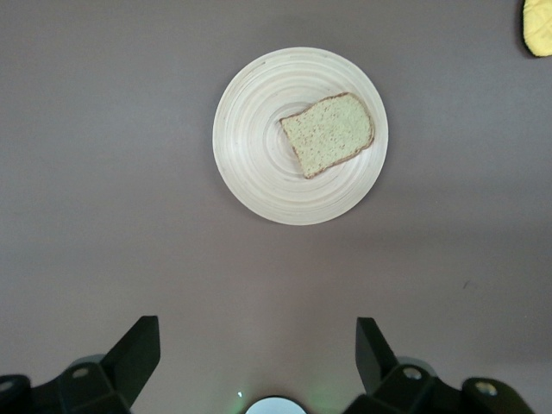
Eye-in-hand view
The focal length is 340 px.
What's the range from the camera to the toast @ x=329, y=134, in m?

It's 0.579 m away.

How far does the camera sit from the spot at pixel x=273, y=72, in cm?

Roughly 56.8 cm.

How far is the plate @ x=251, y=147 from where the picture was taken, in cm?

About 60.2 cm from the camera.

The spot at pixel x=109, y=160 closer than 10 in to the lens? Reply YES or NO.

NO

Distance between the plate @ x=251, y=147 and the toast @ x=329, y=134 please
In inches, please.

Estimated: 5.5 in.

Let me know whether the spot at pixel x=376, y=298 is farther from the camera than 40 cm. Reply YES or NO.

YES

